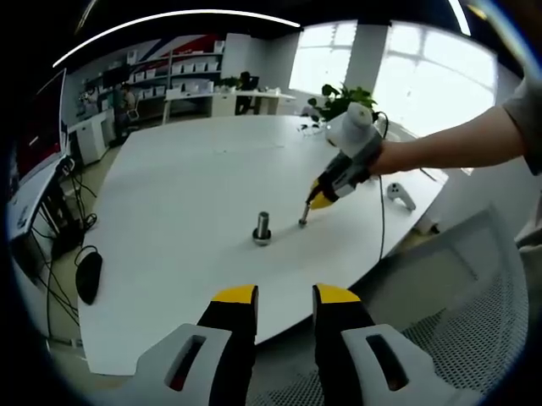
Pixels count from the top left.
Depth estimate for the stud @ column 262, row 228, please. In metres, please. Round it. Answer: 0.31 m
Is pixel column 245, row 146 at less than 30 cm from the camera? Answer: no
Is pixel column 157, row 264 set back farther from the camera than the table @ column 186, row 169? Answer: no
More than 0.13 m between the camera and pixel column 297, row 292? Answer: yes
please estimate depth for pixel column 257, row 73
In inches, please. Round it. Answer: 168 in
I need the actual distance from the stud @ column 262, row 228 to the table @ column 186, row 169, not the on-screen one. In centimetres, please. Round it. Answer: 36 cm
